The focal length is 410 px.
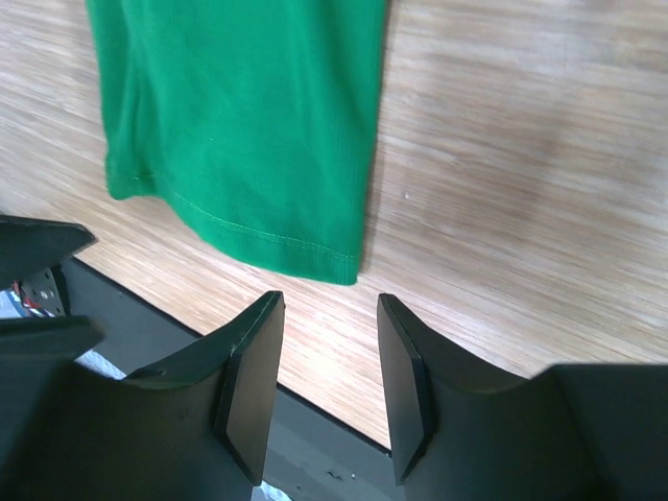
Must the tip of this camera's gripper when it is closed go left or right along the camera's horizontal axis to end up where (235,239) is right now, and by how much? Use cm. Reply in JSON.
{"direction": "left", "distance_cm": 4.1}

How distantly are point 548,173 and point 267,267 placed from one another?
116 millimetres

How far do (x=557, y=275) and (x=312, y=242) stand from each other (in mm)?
94

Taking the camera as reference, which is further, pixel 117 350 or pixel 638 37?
pixel 117 350

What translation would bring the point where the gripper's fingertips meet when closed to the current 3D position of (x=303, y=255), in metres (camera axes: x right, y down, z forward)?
(-0.011, -0.016, 0.029)

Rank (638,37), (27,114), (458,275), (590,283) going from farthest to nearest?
(27,114)
(458,275)
(590,283)
(638,37)

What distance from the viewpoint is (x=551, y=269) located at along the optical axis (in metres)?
0.138

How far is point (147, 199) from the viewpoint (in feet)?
0.815

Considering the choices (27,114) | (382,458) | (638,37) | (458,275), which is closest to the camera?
(638,37)

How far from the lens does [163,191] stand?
0.664ft

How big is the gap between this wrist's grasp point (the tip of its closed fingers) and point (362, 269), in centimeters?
3.7

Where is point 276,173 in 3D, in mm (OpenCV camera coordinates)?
(-24, -31, 168)

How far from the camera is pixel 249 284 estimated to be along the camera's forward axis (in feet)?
0.753

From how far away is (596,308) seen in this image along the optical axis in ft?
0.445

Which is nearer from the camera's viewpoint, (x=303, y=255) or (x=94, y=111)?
(x=303, y=255)

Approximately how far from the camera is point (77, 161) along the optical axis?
27.3cm

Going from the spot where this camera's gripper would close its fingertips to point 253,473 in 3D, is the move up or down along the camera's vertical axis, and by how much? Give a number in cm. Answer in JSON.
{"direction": "down", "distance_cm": 3.6}

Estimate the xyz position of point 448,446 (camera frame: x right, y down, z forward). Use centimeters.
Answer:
(1.7, 2.9, 6.1)

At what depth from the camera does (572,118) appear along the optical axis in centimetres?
11.7

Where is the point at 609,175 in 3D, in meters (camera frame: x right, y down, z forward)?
(0.080, -0.022, 0.118)

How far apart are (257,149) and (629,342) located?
152mm

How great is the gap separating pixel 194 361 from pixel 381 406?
15.6cm

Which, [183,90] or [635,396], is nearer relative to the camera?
[635,396]

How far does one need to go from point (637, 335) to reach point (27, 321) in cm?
20.8

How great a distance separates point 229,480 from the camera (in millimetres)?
82

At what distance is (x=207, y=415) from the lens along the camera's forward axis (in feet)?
0.210

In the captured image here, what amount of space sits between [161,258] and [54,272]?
0.520 ft
